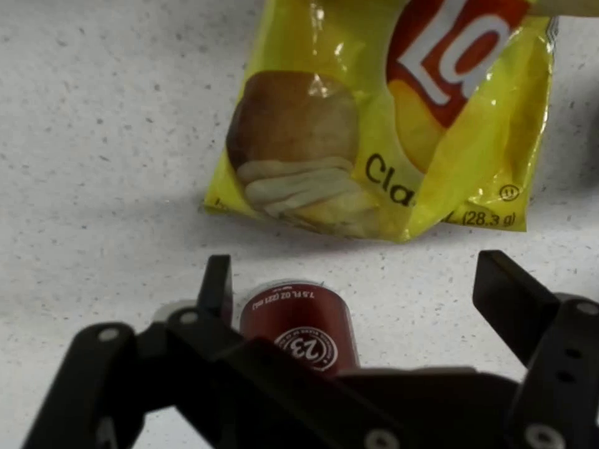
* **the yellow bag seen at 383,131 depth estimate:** 12.5 cm
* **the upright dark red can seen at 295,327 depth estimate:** 20.0 cm
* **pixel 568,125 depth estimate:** 18.0 cm
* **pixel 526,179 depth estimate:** 16.4 cm
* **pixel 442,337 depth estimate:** 26.3 cm
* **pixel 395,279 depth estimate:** 22.9 cm
